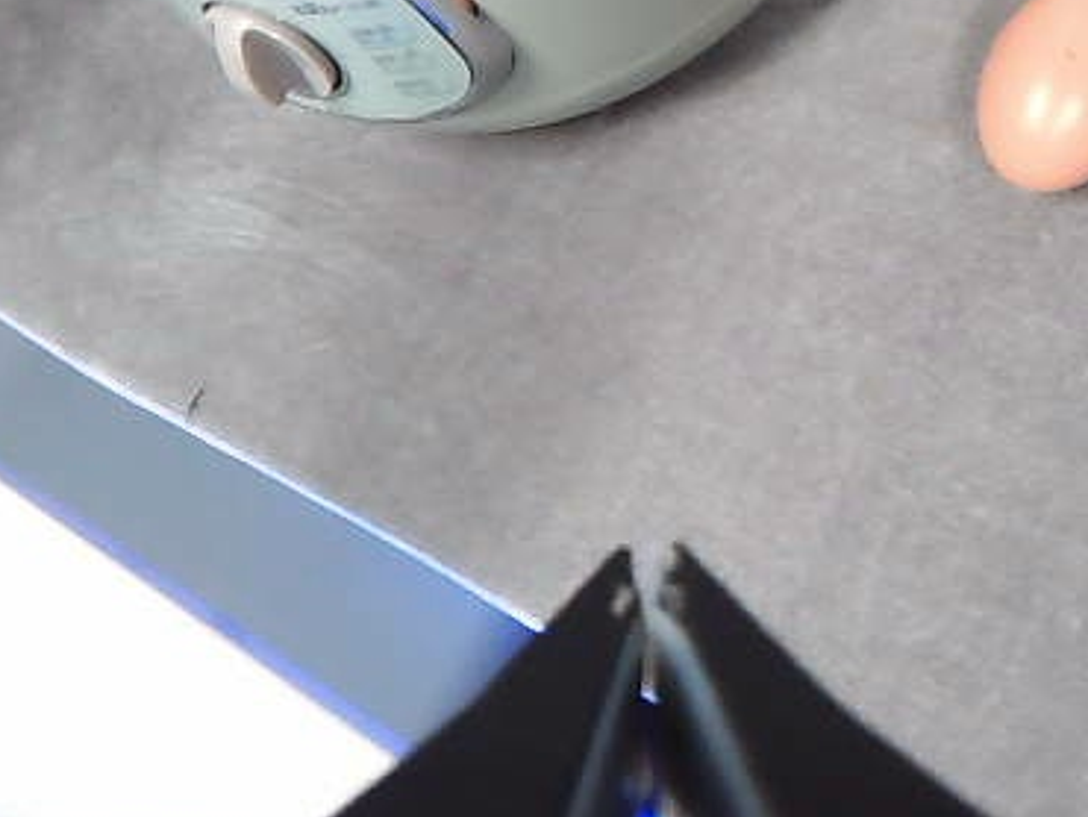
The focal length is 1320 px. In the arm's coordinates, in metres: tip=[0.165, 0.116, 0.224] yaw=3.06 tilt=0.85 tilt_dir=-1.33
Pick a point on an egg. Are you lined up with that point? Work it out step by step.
Egg: pixel (1071, 72)
Spot straight below the gripper: (944, 779)
Gap right in the image ≈ 0.051 m
Gap up in the image ≈ 0.166 m
Image right, in the arm's axes = (cos(yaw), sin(yaw)) = (cos(3.06), sin(3.06)) = (-0.997, 0.082)
Image up, in the arm's axes = (-sin(yaw), cos(yaw)) = (-0.082, -0.997)
Move = gap right × image right + gap up × image up = 0.051 × (-0.997, 0.082) + 0.166 × (-0.082, -0.997) = (-0.064, -0.161) m
Goal = tip + move = (0.165, 0.116) + (-0.064, -0.161) = (0.101, -0.045) m
Length of the move = √((-0.064)² + (-0.161)²) = 0.173 m
Lined up (within 0.02 m)? 0.173 ≥ 0.02, so no
